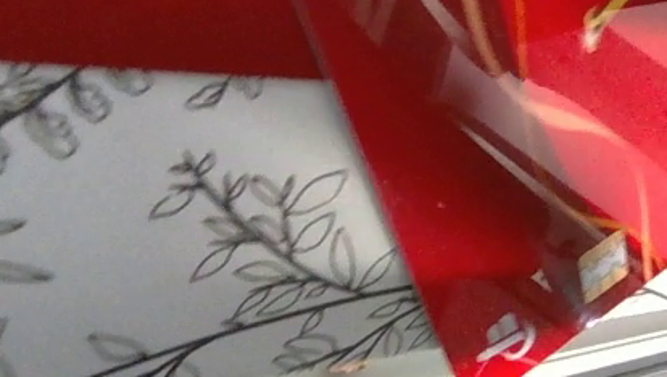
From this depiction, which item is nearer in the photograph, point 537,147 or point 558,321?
point 537,147

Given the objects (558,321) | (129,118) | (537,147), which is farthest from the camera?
(558,321)

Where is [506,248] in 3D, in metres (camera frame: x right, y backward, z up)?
(0.022, -0.089, -0.008)

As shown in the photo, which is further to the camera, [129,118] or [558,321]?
[558,321]

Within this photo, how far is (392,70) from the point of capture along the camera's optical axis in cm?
6.8

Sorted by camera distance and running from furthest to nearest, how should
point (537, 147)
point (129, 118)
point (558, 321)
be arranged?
point (558, 321) → point (537, 147) → point (129, 118)

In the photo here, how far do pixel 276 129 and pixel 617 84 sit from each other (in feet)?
0.143

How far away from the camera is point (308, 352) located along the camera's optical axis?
0.083 metres

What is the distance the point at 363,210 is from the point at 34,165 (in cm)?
3.2

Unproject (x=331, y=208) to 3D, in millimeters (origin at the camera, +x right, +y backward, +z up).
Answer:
(0, -74, -2)

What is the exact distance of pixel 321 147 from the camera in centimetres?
6.9

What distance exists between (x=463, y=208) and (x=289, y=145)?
2.5 centimetres

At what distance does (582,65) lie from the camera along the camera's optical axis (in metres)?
0.078

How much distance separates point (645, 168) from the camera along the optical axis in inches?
3.63

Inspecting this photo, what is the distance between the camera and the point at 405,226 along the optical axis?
0.079m

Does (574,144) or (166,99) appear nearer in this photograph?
(166,99)

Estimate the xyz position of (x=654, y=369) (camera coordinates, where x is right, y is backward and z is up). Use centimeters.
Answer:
(7.2, -15.1, -4.1)

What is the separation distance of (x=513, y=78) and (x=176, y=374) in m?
0.047

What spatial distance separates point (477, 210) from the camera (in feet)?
0.271

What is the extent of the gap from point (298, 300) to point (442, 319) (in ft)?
0.070

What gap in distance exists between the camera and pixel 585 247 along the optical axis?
0.096 meters

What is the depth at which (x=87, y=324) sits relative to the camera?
0.069 meters
